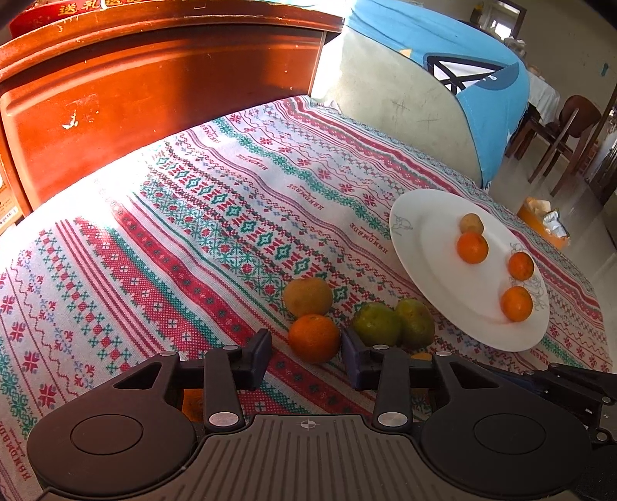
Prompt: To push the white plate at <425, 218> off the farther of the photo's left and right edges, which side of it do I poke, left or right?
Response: right

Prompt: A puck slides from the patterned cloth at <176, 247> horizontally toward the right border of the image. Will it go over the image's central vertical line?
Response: yes

